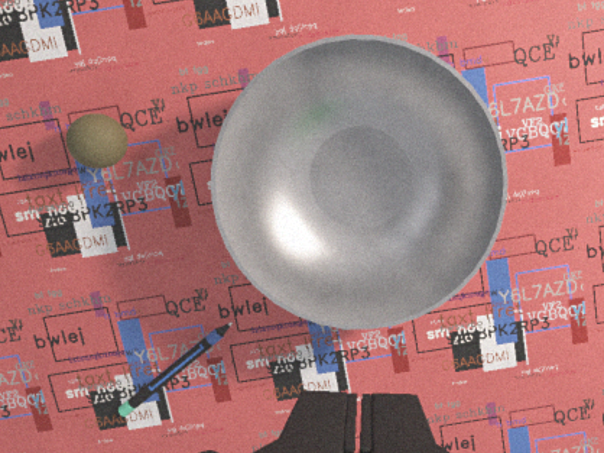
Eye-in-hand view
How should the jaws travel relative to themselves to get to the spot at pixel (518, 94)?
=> Looks like 115 millimeters right, 68 millimeters up and 320 millimeters forward.
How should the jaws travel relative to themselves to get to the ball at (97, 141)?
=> Looks like 188 millimeters left, 36 millimeters up and 276 millimeters forward.
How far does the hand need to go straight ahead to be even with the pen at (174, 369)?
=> The pen at (174, 369) is 299 millimeters ahead.
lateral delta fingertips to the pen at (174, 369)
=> Maybe 158 millimeters left.
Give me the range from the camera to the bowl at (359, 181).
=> The bowl at (359, 181) sits about 411 millimeters away.
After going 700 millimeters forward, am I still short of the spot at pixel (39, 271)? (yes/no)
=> no
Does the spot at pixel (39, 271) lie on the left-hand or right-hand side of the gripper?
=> Left!
